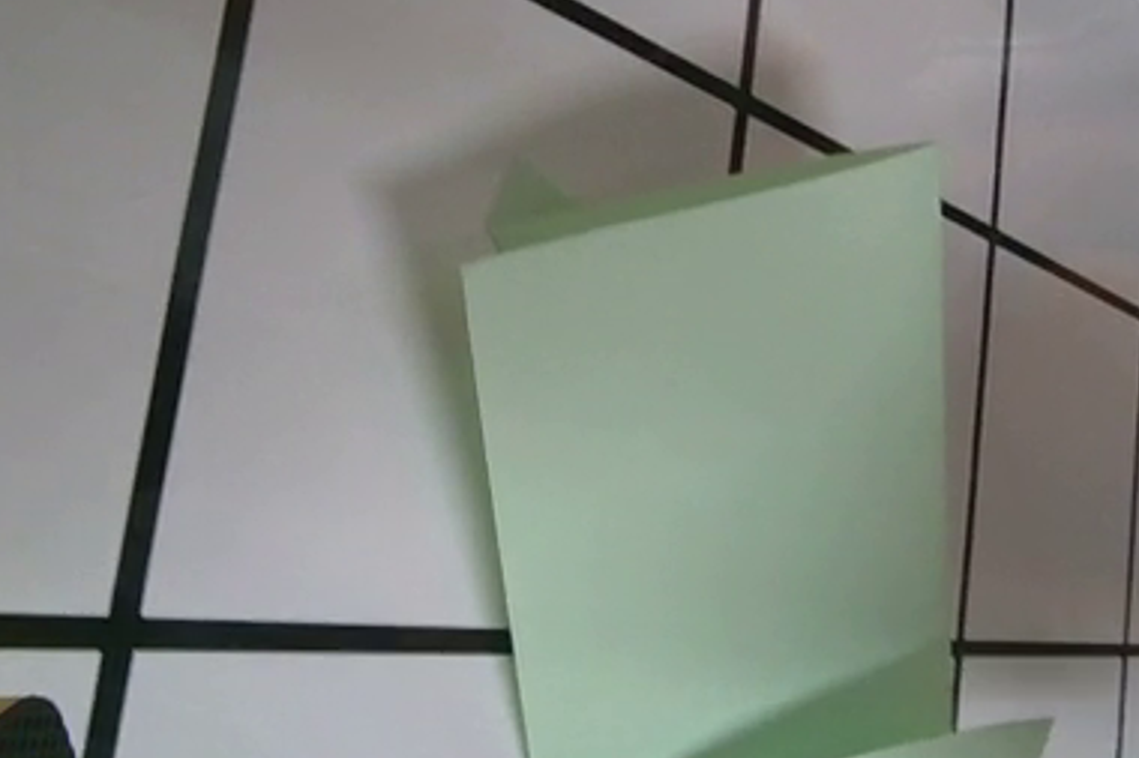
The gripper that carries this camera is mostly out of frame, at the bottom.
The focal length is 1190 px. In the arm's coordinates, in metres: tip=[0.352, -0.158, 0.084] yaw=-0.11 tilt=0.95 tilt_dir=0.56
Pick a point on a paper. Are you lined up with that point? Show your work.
Paper: pixel (711, 361)
Spot straight below the gripper: (193, 632)
Error right in the image ~ 0.074 m
Error up in the image ~ 0.034 m
Image right, in the arm's axes = (cos(yaw), sin(yaw)) = (cos(-0.11), sin(-0.11)) = (0.994, -0.110)
Image up, in the arm's axes = (-sin(yaw), cos(yaw)) = (0.110, 0.994)
Move = error right * image right + error up * image up = 0.074 * (0.994, -0.110) + 0.034 * (0.110, 0.994) = (0.077, 0.026) m
Target = tip + move = (0.352, -0.158) + (0.077, 0.026) = (0.429, -0.132) m
Length of the move = sqrt(0.077**2 + 0.026**2) = 0.081 m
Lined up (within 0.02 m)? 0.081 >= 0.02, so no
